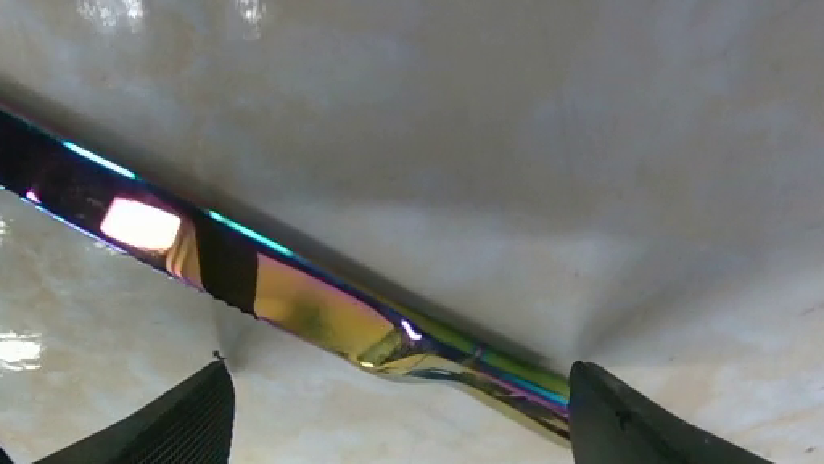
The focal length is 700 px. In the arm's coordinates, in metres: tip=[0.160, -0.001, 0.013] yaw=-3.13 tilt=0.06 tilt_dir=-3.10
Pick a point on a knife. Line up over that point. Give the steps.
Knife: pixel (348, 314)
Going straight down, the gripper lands at: (400, 370)
Gap right in the image ≈ -0.011 m
Gap up in the image ≈ 0.019 m
Image right, in the arm's axes = (cos(yaw), sin(yaw)) = (cos(-3.13), sin(-3.13)) = (-1.000, -0.012)
Image up, in the arm's axes = (-sin(yaw), cos(yaw)) = (0.012, -1.000)
Move = gap right × image right + gap up × image up = -0.011 × (-1.000, -0.012) + 0.019 × (0.012, -1.000) = (0.011, -0.019) m
Goal = tip + move = (0.160, -0.001) + (0.011, -0.019) = (0.171, -0.020) m
Distance to move = √(0.011² + (-0.019)²) = 0.022 m
Lined up to begin with (within 0.02 m)? 0.022 ≥ 0.02, so no
